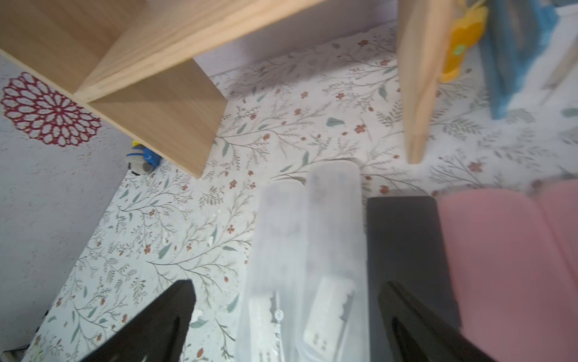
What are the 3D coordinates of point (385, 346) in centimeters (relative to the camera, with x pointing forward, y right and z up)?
(17.6, 8.7, -13.7)

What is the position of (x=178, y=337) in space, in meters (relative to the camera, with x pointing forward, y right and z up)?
(0.088, -0.047, -0.065)

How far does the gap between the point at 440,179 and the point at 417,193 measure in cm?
2.9

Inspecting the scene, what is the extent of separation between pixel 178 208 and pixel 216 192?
0.096 metres

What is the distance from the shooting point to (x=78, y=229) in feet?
1.795

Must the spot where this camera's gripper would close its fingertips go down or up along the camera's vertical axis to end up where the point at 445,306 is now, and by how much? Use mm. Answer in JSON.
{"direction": "down", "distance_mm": 52}

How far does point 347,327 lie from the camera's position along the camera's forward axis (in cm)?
21.3

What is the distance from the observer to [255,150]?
38.8 centimetres

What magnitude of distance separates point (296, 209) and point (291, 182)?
0.147ft

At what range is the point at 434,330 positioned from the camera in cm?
6.7

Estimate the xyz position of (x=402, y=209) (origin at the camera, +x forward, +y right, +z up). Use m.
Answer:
(0.217, 0.125, -0.032)

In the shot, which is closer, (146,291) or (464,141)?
(464,141)

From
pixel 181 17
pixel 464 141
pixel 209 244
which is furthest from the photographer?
pixel 209 244

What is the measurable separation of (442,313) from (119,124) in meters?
0.433

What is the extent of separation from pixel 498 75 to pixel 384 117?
12.5 centimetres

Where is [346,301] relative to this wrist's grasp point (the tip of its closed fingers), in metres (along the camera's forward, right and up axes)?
(0.128, 0.065, -0.077)

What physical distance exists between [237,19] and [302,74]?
1.022ft

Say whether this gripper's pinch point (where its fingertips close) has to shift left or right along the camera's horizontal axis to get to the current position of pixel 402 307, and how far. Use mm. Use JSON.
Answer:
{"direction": "right", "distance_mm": 47}

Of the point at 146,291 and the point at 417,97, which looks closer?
the point at 417,97

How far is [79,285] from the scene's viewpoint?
430 millimetres

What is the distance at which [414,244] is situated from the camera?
199 millimetres

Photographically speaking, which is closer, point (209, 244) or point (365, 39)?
point (209, 244)

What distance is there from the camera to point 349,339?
0.208 m

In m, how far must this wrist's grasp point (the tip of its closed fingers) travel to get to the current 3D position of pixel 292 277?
0.176

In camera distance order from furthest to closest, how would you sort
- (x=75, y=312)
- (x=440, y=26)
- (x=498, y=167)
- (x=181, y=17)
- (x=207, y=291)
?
(x=75, y=312), (x=207, y=291), (x=498, y=167), (x=181, y=17), (x=440, y=26)

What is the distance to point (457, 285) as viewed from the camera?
19.1cm

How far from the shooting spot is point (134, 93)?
31.1 cm
